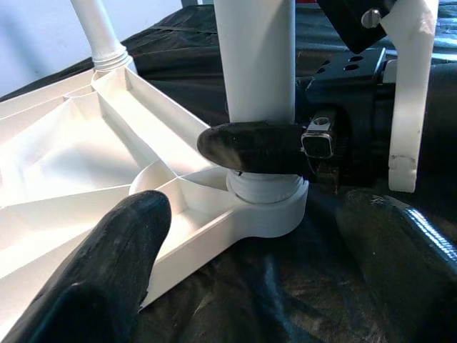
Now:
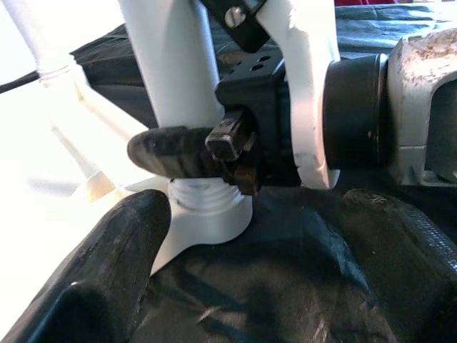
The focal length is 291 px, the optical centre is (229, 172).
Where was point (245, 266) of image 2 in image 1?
[297, 259]
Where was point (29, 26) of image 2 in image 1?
[89, 18]
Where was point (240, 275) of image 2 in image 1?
[292, 268]
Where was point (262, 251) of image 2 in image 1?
[314, 247]
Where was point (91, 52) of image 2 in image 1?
[139, 43]
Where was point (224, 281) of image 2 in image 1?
[276, 273]
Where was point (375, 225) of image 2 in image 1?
on the gripper
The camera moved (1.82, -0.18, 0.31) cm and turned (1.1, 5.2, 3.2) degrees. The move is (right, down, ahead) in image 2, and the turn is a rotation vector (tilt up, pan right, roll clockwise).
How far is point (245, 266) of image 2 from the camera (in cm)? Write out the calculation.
Match in image 1: (297, 259)
Lens distortion: small
Corrected for the turn = (297, 259) rotated by (-1.1, -5.2, -3.2) degrees = (275, 260)
Shift in x = 275 - 245 = 30 px
Pixels from centre = 275 - 229 = 46 px
Depth = (focal length · move right - pixels from centre · move ahead) / shift = (291 · 1.82 - 46 · 0.31) / 30 = (529.62 - 14.26) / 30 = 515.36 / 30 = 17.2 cm
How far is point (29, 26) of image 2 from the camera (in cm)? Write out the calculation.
Match in image 1: (89, 18)
Lens distortion: small
Corrected for the turn = (89, 18) rotated by (-1.1, -5.2, -3.2) degrees = (48, 27)
Shift in x = 48 - 29 = 19 px
Pixels from centre = 48 - 229 = -181 px
Depth = (focal length · move right - pixels from centre · move ahead) / shift = (291 · 1.82 - (-181) · 0.31) / 19 = (529.62 - (-56.11)) / 19 = 585.73 / 19 = 30.8 cm
